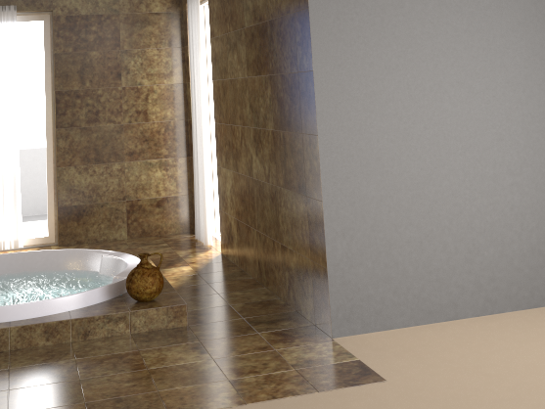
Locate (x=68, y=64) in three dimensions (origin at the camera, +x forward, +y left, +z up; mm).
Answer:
(8055, 1961, 1299)

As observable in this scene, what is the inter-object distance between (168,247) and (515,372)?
164 inches

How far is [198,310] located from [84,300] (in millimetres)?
718

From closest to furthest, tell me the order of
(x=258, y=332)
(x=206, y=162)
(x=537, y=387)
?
(x=537, y=387) < (x=258, y=332) < (x=206, y=162)

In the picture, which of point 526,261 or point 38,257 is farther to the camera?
point 38,257

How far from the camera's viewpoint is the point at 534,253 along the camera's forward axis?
5.27 meters

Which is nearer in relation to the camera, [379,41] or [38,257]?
[379,41]

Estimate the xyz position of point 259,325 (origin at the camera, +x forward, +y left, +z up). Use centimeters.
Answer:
(528, 8, -66)

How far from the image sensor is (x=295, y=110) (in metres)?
5.13

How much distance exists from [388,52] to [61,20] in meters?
4.21

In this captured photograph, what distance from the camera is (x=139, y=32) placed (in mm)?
8206

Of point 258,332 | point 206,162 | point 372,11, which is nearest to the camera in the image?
point 372,11

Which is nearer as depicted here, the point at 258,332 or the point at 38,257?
the point at 258,332

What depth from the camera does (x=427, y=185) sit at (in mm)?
5027

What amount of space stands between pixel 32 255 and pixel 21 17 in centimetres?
247

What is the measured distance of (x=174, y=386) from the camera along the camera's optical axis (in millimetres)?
4367

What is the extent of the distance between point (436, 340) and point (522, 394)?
2.78 feet

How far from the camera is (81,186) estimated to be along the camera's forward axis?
823 centimetres

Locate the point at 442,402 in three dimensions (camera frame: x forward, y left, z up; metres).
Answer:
(3.98, -0.72, -0.79)

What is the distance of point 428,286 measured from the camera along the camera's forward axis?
5.09m

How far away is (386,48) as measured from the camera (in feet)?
16.0

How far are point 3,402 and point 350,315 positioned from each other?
1.82m

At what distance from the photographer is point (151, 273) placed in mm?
5390
